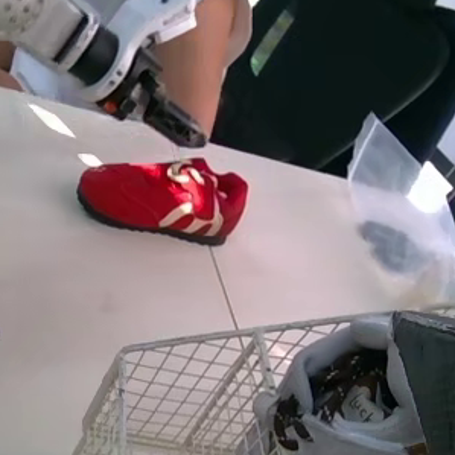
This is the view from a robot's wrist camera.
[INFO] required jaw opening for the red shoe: 7cm
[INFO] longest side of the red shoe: 16cm
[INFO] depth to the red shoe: 56cm
